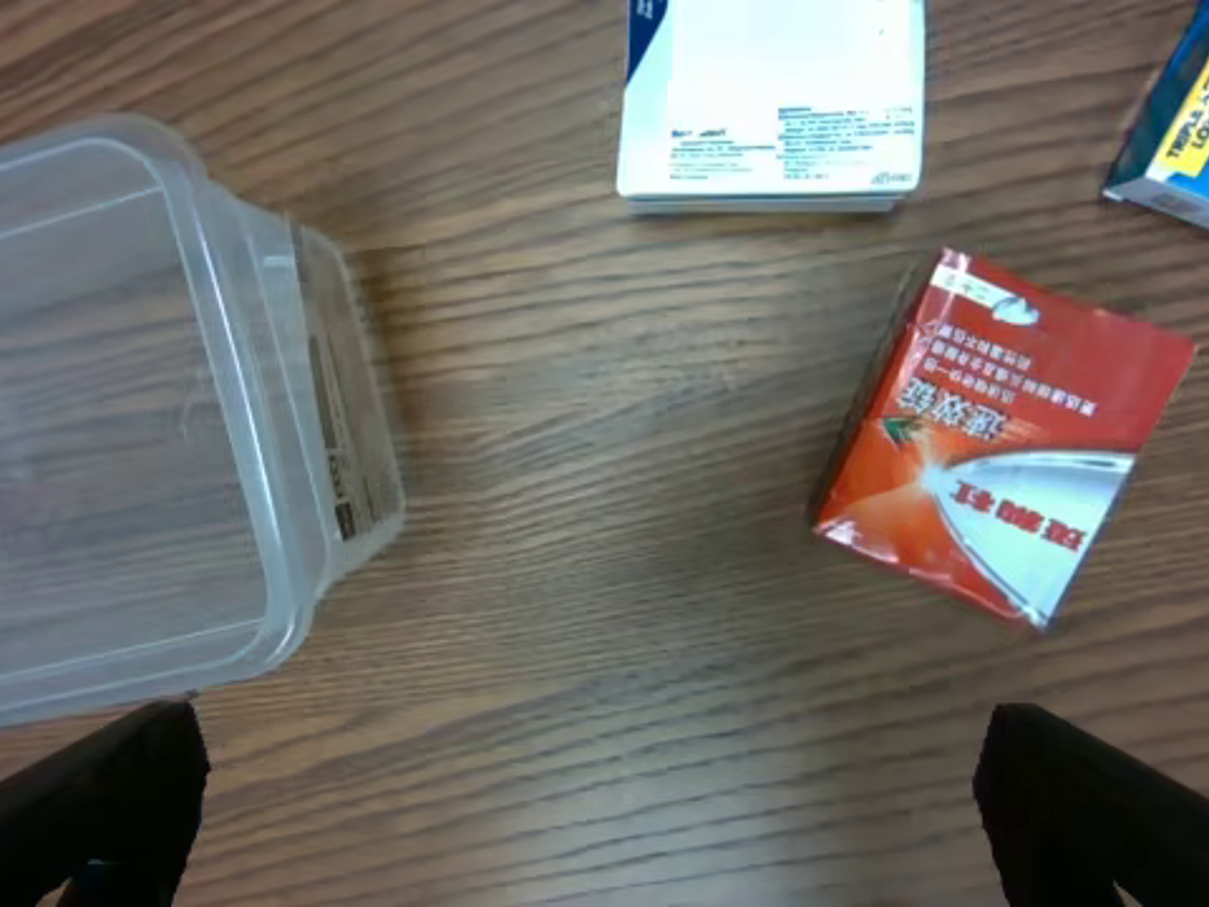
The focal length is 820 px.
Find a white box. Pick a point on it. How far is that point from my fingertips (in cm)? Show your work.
Where the fingertips would meet: at (577, 750), depth ≈ 9.5 cm
White box: at (774, 84), depth ≈ 21.4 cm
Forward = object depth − fingertip depth = 21.4 − 9.5 = 11.9 cm
Right of the fingertips ≈ 5.1 cm
Down from the fingertips ≈ -13.1 cm
Total distance = √(forward² + right² + down²) = √(11.9² + 5.1² + (-13.1)²) = 18.4 cm
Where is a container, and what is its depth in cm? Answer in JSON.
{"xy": [86, 414], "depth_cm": 30.4}
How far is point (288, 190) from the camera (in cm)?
28.1
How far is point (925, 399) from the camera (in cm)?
22.3
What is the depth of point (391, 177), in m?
0.274
